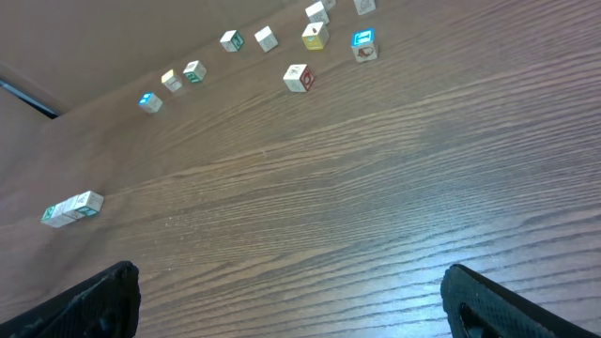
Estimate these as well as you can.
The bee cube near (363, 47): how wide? roughly 1.2 inches
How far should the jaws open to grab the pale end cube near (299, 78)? 1.8 inches
